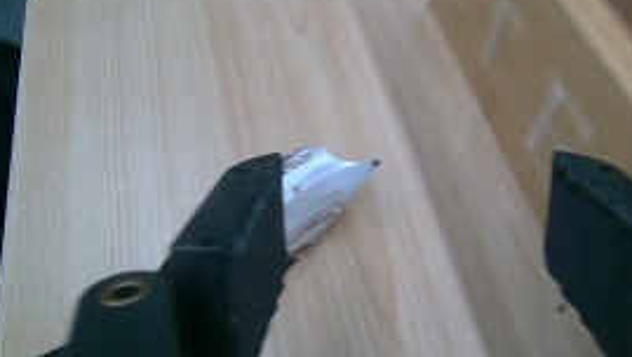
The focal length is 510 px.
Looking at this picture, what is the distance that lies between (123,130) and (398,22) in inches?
5.29

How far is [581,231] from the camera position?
0.278 feet

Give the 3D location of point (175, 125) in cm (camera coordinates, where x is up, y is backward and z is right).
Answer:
(2.2, -21.7, -5.8)

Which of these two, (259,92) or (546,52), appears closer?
(546,52)

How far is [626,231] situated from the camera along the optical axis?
0.072 meters

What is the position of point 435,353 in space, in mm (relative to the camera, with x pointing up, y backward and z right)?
(-56, -162, 38)

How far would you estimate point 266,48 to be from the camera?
0.239 m

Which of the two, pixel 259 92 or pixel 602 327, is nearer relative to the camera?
pixel 602 327

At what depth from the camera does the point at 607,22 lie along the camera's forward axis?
13.5cm

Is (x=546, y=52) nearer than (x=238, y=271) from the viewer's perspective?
No

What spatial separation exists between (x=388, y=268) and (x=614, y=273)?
10.6 centimetres

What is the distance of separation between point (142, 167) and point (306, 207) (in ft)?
0.243

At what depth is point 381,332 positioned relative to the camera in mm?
167

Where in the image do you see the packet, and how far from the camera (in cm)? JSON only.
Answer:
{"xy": [318, 191], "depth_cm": 17.3}

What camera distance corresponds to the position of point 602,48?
0.131 metres

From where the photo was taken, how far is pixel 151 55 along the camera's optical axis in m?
0.239

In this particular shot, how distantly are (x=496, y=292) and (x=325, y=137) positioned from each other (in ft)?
0.294

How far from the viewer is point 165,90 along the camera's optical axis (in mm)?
227
